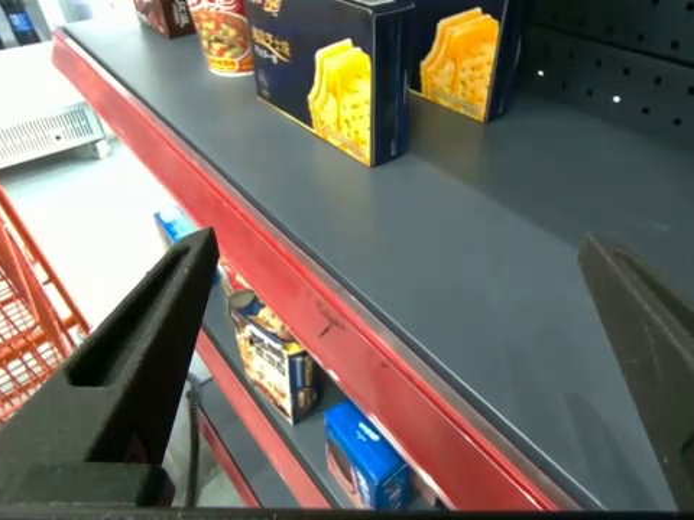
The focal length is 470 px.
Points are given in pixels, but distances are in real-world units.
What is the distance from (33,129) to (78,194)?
12.20 inches

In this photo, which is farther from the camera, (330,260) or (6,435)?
(330,260)

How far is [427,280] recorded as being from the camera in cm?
29.0

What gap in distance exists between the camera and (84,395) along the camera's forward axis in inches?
2.99

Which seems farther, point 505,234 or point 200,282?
point 505,234

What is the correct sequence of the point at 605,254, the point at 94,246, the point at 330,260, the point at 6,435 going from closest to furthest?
1. the point at 6,435
2. the point at 605,254
3. the point at 330,260
4. the point at 94,246

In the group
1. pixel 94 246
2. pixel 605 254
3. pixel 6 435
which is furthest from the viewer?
pixel 94 246

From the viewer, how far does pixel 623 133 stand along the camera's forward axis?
40.7 cm

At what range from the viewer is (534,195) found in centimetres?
35.1

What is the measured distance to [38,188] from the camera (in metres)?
1.807

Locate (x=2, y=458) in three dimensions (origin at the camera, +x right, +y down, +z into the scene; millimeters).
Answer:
(-47, 27, 66)

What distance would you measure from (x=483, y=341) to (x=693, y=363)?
0.180 m

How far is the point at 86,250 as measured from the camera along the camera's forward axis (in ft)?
5.199

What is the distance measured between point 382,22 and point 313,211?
5.41 inches

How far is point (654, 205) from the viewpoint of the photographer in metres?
0.334

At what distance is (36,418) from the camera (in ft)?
0.236

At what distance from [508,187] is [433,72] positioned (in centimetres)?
15.5

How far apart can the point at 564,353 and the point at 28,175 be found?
6.996 feet

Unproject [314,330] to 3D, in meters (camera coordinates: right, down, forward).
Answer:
(-0.021, 0.046, 0.311)

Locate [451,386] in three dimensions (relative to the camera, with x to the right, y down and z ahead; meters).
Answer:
(0.054, 0.065, 0.241)

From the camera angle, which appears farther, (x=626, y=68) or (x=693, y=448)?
(x=626, y=68)

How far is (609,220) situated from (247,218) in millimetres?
258

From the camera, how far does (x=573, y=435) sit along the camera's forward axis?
0.219 metres
